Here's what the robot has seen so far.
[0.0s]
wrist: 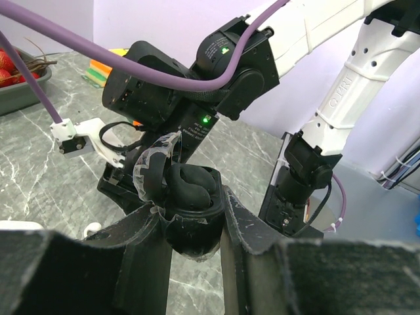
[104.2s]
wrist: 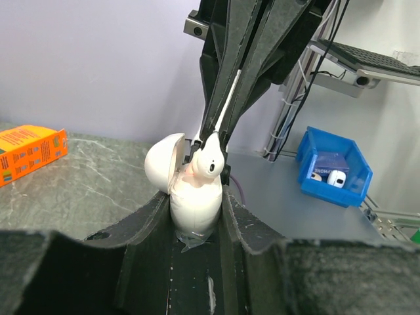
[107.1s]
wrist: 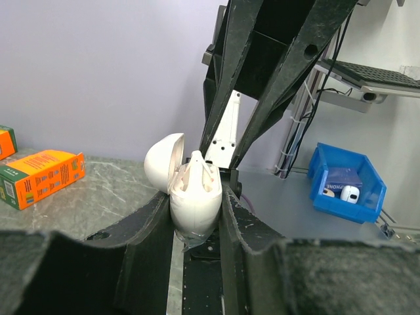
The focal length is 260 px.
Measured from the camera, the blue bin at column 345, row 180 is 740mm away.
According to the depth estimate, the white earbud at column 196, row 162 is 123mm from the camera.
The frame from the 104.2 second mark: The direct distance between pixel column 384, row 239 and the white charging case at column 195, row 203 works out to 684mm.
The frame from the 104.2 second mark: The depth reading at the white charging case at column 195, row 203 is 107mm.
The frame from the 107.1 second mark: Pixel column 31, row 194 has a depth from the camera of 518mm.
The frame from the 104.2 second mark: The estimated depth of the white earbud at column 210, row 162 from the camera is 112mm.
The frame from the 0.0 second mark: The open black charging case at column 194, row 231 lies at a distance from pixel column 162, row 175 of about 23mm.
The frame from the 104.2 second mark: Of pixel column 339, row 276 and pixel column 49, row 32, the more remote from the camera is pixel column 49, row 32.
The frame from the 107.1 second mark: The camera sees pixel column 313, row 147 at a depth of 837mm.
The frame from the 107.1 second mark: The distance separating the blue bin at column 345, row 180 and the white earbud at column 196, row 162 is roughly 737mm.
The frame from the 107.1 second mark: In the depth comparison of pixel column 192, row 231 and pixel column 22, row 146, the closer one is pixel column 192, row 231.
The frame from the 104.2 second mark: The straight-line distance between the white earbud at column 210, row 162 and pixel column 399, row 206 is 1227mm.
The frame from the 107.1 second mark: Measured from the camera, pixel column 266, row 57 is 181mm away.
